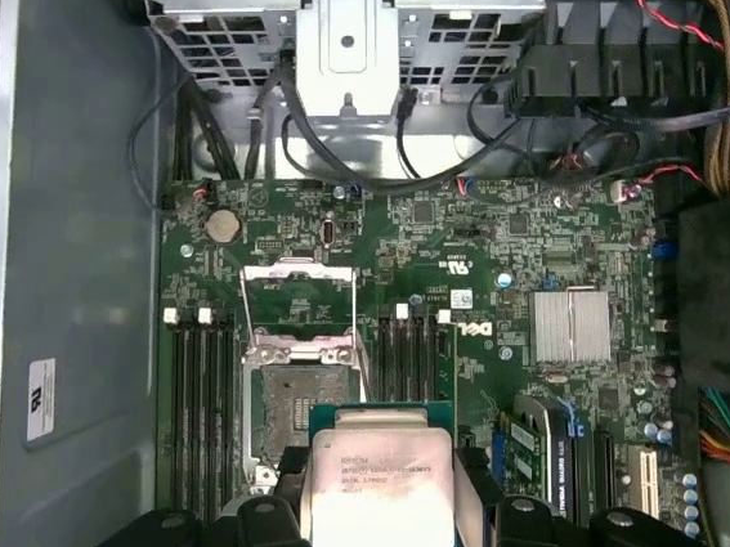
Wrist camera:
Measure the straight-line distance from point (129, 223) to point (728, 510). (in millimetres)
~370 millimetres
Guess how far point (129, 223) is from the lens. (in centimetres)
~27.6 centimetres
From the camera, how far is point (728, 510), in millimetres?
~290 millimetres
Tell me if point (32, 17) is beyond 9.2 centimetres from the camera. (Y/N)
Y
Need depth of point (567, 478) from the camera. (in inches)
~9.4 inches
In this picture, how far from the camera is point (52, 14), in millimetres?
~204 millimetres
